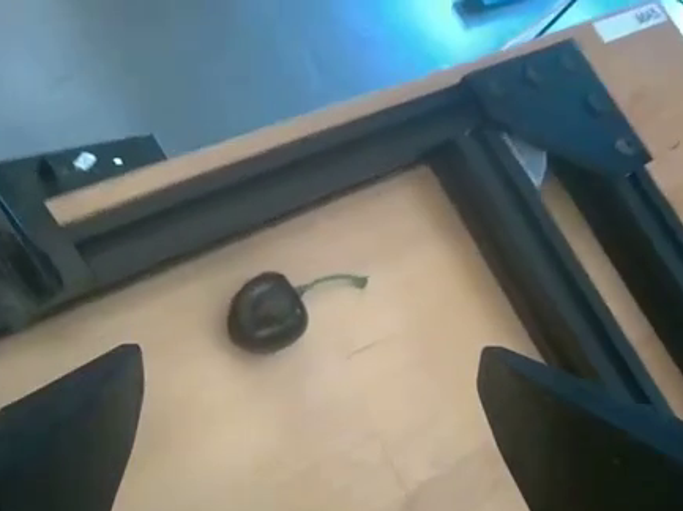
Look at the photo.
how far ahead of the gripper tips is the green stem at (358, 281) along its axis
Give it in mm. 82 mm
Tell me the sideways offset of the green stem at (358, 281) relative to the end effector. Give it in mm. right: 19 mm
